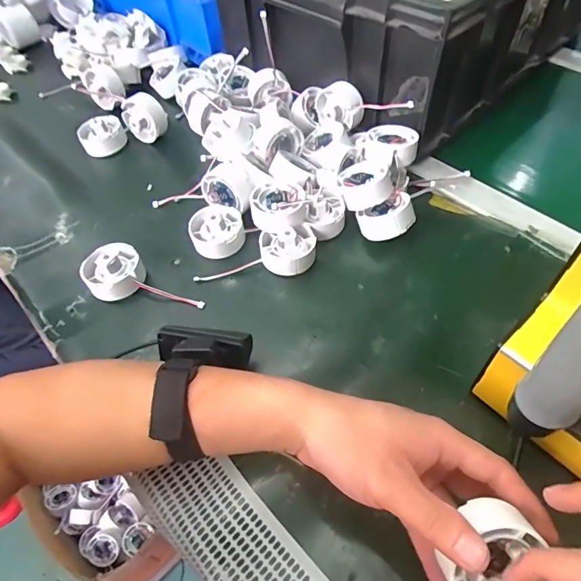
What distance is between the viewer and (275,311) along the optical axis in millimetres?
402

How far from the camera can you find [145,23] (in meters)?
0.67

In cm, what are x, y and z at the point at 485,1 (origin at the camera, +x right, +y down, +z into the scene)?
(18.2, -26.8, 40.7)

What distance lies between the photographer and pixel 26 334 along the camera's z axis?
0.79 meters

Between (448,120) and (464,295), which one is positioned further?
(448,120)

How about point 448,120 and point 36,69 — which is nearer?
point 448,120

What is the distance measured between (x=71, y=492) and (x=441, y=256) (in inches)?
32.21

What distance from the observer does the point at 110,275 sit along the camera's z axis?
1.369 feet

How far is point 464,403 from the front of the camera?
1.130ft

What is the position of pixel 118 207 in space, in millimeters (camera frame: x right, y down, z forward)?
(-234, -112, 594)

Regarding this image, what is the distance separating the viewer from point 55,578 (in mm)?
933

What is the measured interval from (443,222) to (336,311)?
15.9 cm

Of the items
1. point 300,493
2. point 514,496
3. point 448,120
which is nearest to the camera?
point 514,496

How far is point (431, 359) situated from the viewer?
0.37 m

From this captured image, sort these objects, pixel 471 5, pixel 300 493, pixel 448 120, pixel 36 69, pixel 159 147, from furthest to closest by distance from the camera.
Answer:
pixel 36 69, pixel 159 147, pixel 448 120, pixel 471 5, pixel 300 493

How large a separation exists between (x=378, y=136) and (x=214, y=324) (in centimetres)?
26.3

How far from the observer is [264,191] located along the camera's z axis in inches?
17.37

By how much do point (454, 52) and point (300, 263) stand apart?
0.26 metres

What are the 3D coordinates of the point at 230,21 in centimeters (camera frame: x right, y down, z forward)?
(-8.1, -36.5, 59.4)

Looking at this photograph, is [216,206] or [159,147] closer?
[216,206]

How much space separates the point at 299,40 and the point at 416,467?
51.4 cm

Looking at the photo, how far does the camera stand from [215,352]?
1.060ft
